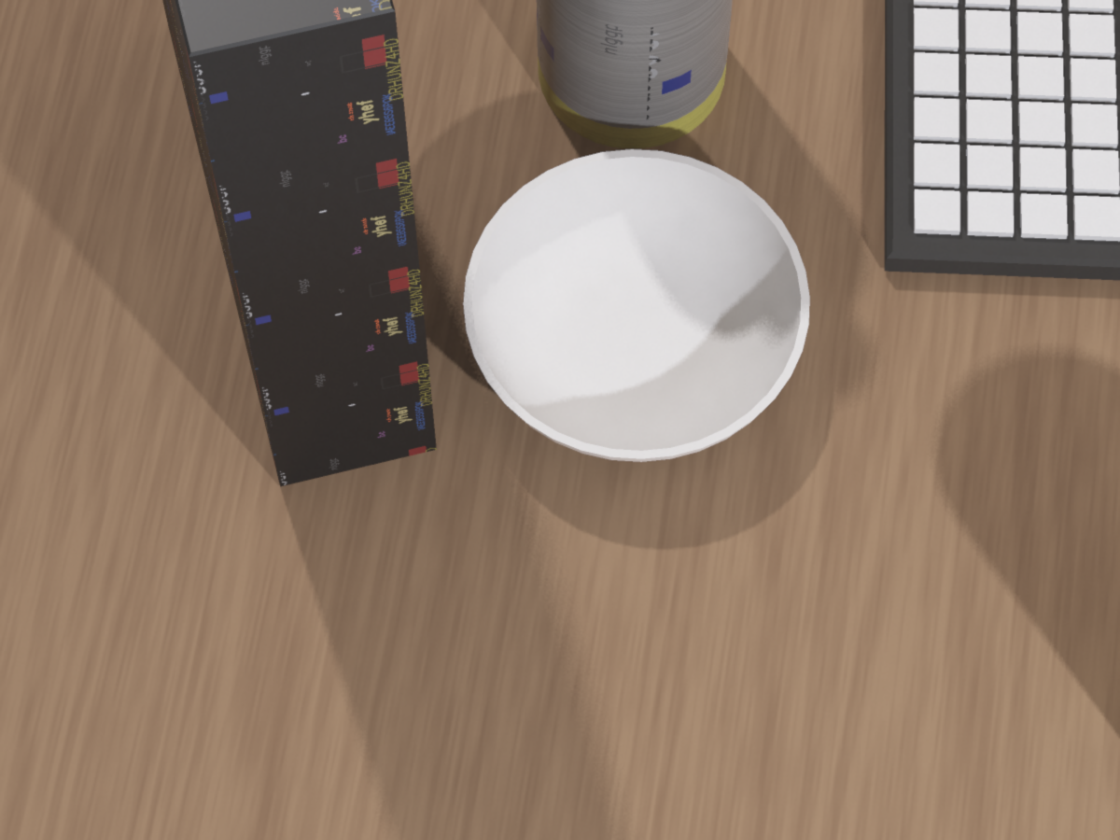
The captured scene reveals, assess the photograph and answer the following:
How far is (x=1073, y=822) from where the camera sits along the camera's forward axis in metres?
1.029

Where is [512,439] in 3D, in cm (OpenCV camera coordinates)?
(-1.7, 0.7, 108.8)

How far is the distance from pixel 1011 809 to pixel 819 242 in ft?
0.723

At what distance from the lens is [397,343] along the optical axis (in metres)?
1.003

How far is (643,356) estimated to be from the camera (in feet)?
3.599

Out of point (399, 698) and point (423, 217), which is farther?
point (423, 217)

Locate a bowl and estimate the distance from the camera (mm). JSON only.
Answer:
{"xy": [637, 304], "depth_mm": 1105}

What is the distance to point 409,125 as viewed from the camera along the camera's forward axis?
1141 mm

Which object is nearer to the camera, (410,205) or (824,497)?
(410,205)

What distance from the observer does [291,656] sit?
1.054 meters

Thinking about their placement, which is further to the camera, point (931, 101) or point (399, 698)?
point (931, 101)

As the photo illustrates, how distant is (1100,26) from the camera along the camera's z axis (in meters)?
1.138

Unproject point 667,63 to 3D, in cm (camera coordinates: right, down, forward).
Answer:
(3.8, -12.5, 108.5)

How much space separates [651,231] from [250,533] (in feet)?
0.590

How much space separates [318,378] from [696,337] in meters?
0.156

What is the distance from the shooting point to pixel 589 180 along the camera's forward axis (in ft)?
3.619

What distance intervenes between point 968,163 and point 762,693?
21.1 cm

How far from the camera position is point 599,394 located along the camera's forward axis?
1.091 m
